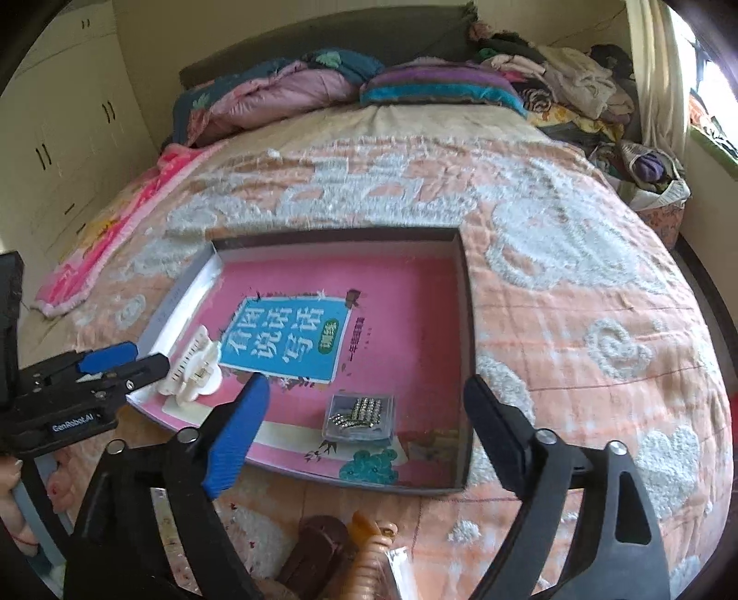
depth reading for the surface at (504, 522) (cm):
12
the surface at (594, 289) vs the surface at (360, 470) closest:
surface at (360, 470)
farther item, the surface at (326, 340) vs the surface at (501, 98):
surface at (501, 98)
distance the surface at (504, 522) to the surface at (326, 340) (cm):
20
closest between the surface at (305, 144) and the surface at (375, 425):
surface at (375, 425)
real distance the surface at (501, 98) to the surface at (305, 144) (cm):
75
